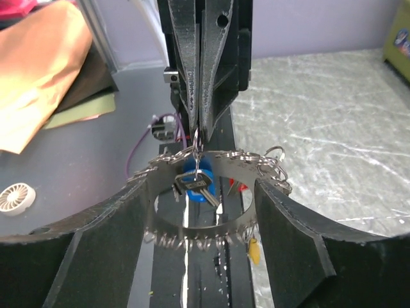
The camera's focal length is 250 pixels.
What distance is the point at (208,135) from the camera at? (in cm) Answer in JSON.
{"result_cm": 16.6}
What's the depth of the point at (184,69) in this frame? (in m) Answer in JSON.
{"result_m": 0.171}
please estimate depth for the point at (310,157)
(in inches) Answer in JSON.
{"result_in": 19.9}
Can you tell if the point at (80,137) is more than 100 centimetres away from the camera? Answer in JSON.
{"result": false}
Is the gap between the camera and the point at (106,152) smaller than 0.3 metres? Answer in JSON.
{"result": false}
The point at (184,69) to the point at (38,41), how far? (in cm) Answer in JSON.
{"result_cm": 76.5}
